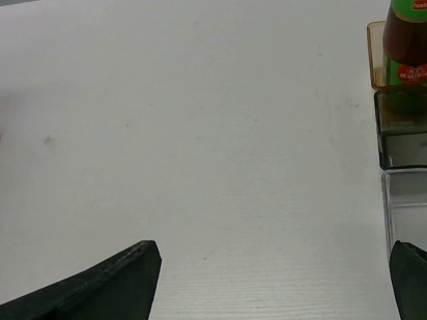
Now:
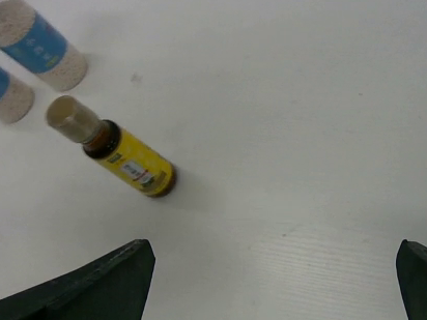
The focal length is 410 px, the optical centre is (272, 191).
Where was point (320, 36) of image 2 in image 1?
[215, 76]
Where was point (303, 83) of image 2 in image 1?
[204, 119]
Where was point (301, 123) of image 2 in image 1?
[207, 155]
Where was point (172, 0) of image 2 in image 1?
[77, 65]
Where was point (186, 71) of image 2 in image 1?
[96, 126]
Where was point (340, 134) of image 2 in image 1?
[243, 157]
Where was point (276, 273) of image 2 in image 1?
[202, 296]
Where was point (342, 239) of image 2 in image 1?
[258, 252]
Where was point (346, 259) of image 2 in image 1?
[264, 269]
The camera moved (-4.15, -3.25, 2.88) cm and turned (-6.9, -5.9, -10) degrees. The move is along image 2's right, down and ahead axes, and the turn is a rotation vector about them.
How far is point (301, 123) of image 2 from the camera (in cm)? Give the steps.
Same point in image 1: (207, 155)
Lens distortion: small
With the camera's turn undone = (207, 155) rotated by (6.9, 5.9, 10) degrees = (260, 98)
Parallax in x = 260 - 301 = -41 px
Pixels from centre = 260 - 272 = -12 px
Depth = (focal length * move right - pixels from centre * move ahead) / parallax = (410 * (-4.15) - (-12) * 2.88) / (-41) = (-1701.5 - (-34.56)) / (-41) = -1666.94 / (-41) = 40.7 cm
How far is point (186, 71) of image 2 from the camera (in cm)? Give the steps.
Same point in image 1: (96, 126)
Lens distortion: small
With the camera's turn undone = (96, 126) rotated by (6.9, 5.9, 10) degrees = (157, 52)
Parallax in x = 157 - 186 = -29 px
Pixels from centre = 157 - 272 = -115 px
Depth = (focal length * move right - pixels from centre * move ahead) / parallax = (410 * (-4.15) - (-115) * 2.88) / (-29) = (-1701.5 - (-331.2)) / (-29) = -1370.3 / (-29) = 47.3 cm
